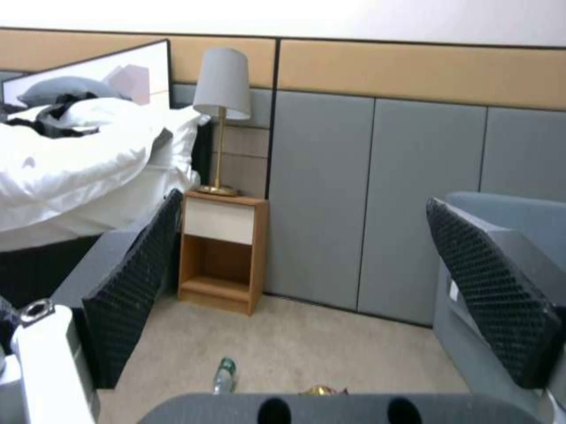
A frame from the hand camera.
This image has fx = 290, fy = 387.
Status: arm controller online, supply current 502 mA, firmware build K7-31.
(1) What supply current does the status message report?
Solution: 502 mA
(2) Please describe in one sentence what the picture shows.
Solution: The picture shows a room with an unmade bed, a small wooden nightstand, grey wall panels and a carpeted floor with a bottle on it, seen between two dark gripper fingers.
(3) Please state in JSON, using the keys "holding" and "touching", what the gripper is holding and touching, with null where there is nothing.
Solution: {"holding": null, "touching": null}
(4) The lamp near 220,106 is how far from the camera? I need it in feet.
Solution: 4.7
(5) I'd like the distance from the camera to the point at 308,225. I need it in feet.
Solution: 5.4
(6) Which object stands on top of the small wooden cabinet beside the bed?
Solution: A table lamp
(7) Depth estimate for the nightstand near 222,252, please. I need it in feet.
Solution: 5.5
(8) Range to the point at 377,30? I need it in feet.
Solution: 5.2
